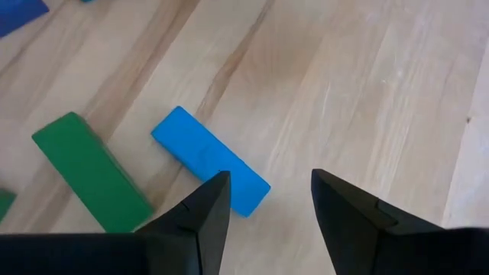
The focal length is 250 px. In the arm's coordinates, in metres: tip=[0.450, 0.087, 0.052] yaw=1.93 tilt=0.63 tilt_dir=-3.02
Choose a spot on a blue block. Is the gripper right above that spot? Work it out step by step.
Blue block: pixel (210, 160)
Spot straight below the gripper: (251, 186)
Offset right in the image ~ -0.024 m
Offset up in the image ~ 0.015 m
Image right, in the arm's axes = (cos(yaw), sin(yaw)) = (cos(1.93), sin(1.93)) = (-0.352, 0.936)
Image up, in the arm's axes = (-sin(yaw), cos(yaw)) = (-0.936, -0.352)
Move = offset right * image right + offset up * image up = -0.024 * (-0.352, 0.936) + 0.015 * (-0.936, -0.352) = (-0.006, -0.028) m
Target = tip + move = (0.450, 0.087) + (-0.006, -0.028) = (0.444, 0.059) m
Length of the move = sqrt((-0.006)**2 + (-0.028)**2) = 0.029 m
Lined up (within 0.02 m)? 0.029 >= 0.02, so no
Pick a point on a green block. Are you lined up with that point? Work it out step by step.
Green block: pixel (92, 172)
Spot straight below the gripper: (251, 186)
Offset right in the image ~ -0.086 m
Offset up in the image ~ 0.006 m
Image right, in the arm's axes = (cos(yaw), sin(yaw)) = (cos(1.93), sin(1.93)) = (-0.352, 0.936)
Image up, in the arm's axes = (-sin(yaw), cos(yaw)) = (-0.936, -0.352)
Move = offset right * image right + offset up * image up = -0.086 * (-0.352, 0.936) + 0.006 * (-0.936, -0.352) = (0.025, -0.083) m
Target = tip + move = (0.450, 0.087) + (0.025, -0.083) = (0.475, 0.004) m
Length of the move = sqrt(0.025**2 + (-0.083)**2) = 0.087 m
Lined up (within 0.02 m)? 0.087 >= 0.02, so no
